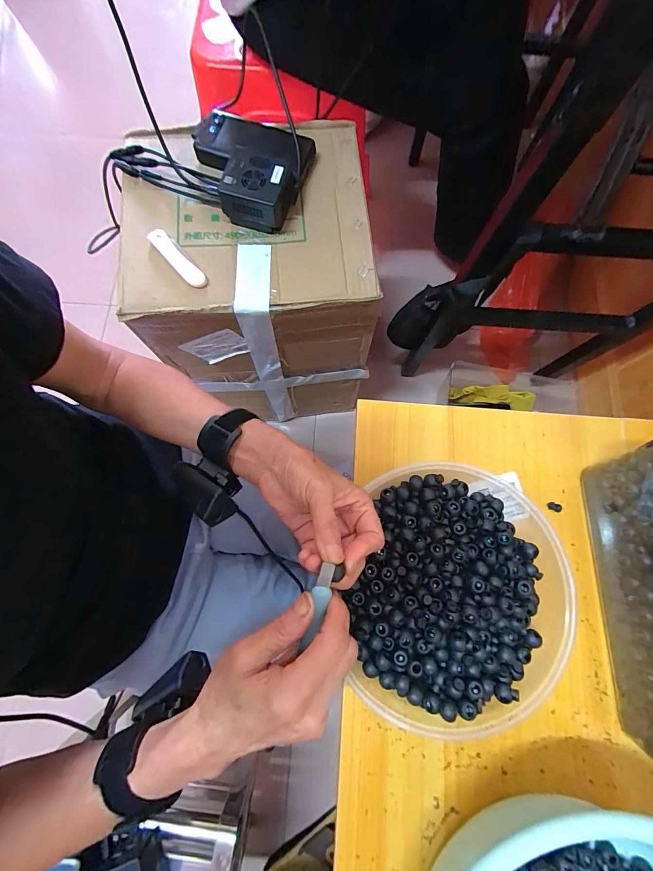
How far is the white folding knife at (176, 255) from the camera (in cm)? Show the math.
Edges: (151, 231), (203, 287)
Real span across the line of sight ≈ 9.8 cm
Span in the image = √((203 − 151)² + (287 − 231)²) = 76 px
Focal length ≈ 350 px
Distance from the camera = focal length × real span ÷ span in the image = 350 × 9.8 ÷ 76 = 45.1 cm
